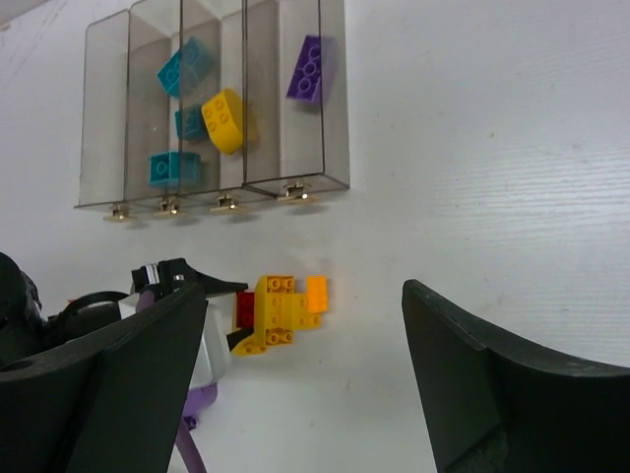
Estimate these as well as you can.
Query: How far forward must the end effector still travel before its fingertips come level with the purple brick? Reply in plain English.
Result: Still 27.5 centimeters.
